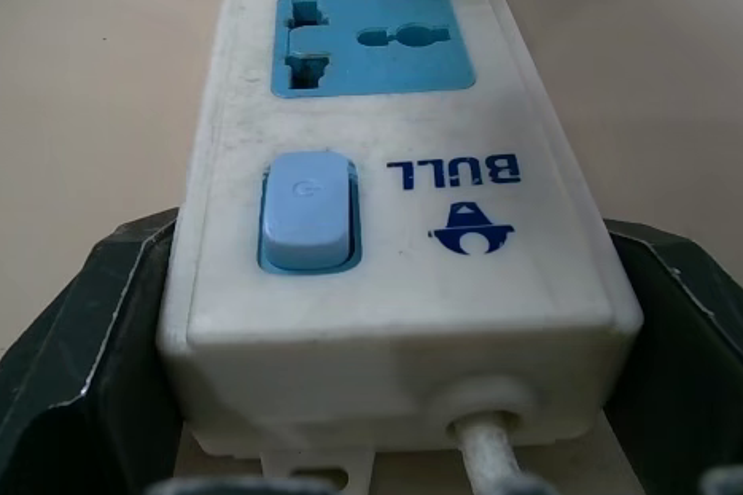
Would placing the power strip require less free space than placing the pale blue switch?
a) yes b) no
b) no
Two boxes are each made to snugly fit one item, the pale blue switch or the power strip. Which box is made for the pale blue switch, the smaller box or the bigger box?
a) the smaller box b) the bigger box
a) the smaller box
